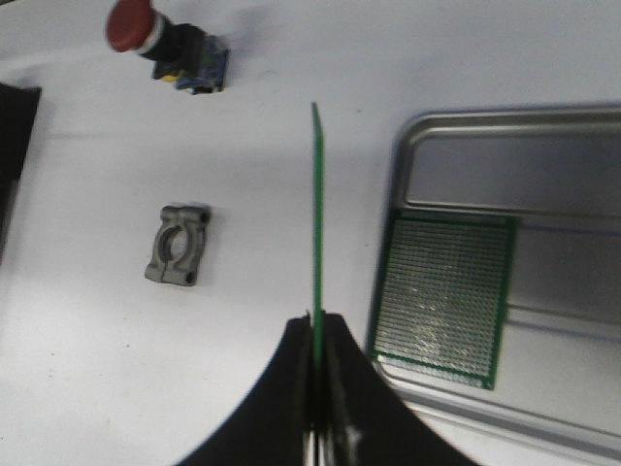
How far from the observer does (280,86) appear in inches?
12.18

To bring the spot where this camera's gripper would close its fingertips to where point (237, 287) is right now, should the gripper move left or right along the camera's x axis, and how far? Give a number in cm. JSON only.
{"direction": "left", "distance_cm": 4.7}

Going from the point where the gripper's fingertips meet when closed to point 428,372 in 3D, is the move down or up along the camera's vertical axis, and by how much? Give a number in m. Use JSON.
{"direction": "down", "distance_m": 0.039}

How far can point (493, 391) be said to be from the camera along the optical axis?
0.693ft

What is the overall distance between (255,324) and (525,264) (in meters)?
0.15

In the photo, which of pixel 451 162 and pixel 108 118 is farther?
pixel 108 118

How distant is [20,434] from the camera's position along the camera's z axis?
1.295 ft

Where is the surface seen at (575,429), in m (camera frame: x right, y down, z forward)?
(0.107, 0.083, 0.193)

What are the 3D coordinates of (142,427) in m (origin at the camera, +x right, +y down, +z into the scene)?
(-0.111, 0.138, 0.323)

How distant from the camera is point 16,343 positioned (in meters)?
0.42

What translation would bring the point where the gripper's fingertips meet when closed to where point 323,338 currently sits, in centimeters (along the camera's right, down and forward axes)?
(0.0, -0.8, -1.7)

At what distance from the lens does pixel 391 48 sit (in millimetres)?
271

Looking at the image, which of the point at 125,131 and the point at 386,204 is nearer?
the point at 386,204

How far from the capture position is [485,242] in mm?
224

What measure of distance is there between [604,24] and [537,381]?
16.0cm

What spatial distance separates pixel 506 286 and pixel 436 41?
0.13m

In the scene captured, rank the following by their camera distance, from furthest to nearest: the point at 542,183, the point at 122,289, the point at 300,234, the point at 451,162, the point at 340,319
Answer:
the point at 122,289 → the point at 300,234 → the point at 451,162 → the point at 542,183 → the point at 340,319

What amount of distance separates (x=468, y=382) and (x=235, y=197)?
0.18 m

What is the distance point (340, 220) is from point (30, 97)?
369mm

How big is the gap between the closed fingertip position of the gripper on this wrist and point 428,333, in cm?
12.8

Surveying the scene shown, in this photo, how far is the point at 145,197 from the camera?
1.185 feet

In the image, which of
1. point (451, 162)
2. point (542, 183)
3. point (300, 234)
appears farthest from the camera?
point (300, 234)

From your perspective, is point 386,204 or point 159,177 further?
point 159,177

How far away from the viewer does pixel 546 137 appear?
0.22 m

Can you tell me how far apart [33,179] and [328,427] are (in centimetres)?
45.1

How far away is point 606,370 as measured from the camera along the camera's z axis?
0.628 ft

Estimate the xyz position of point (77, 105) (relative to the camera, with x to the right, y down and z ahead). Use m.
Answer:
(-0.206, -0.104, 0.432)
